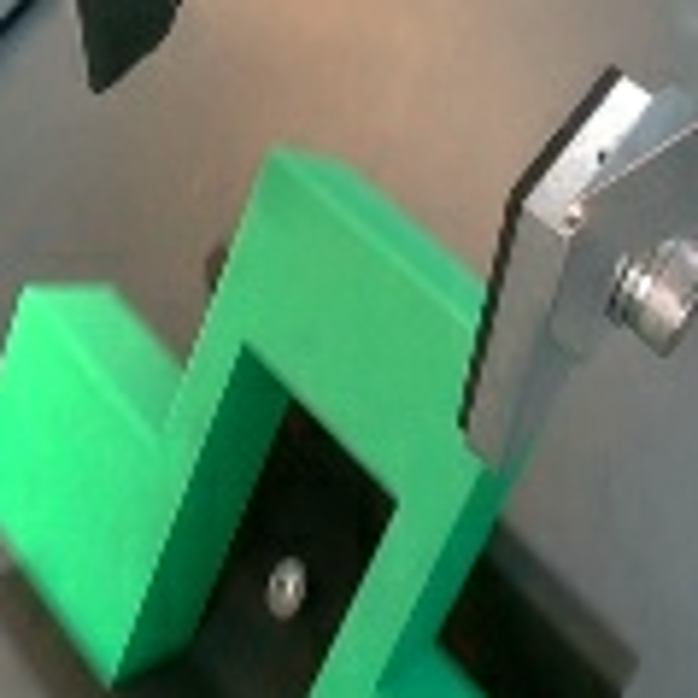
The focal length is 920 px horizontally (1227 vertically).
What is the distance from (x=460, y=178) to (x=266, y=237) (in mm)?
122

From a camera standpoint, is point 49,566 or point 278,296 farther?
point 49,566

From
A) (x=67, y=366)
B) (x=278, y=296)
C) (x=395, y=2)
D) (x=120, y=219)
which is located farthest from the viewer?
(x=395, y=2)

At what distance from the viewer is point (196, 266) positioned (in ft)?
0.94

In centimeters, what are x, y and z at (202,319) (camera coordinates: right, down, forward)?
(-4.5, -0.7, 27.8)

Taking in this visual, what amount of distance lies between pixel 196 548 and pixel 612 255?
5.02 inches

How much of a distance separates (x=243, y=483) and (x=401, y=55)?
0.468 feet

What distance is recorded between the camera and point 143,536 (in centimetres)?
19.9

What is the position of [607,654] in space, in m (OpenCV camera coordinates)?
(0.050, 0.045, 0.184)

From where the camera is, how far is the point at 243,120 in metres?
0.30

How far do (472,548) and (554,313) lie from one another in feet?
0.26

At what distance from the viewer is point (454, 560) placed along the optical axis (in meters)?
0.18

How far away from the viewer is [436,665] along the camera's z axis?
19.3 cm

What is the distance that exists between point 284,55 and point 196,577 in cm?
15.3

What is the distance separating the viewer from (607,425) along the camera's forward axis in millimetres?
256

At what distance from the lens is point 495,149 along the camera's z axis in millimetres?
294

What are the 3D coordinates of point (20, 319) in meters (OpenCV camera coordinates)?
(-0.080, -0.005, 0.215)

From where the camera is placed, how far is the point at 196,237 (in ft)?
0.95

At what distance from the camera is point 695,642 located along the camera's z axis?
0.23 m

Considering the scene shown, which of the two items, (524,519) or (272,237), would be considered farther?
(524,519)

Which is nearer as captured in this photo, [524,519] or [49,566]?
[49,566]

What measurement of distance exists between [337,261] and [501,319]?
0.06 meters

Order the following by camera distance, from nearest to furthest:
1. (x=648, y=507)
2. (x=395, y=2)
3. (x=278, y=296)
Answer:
(x=278, y=296), (x=648, y=507), (x=395, y=2)
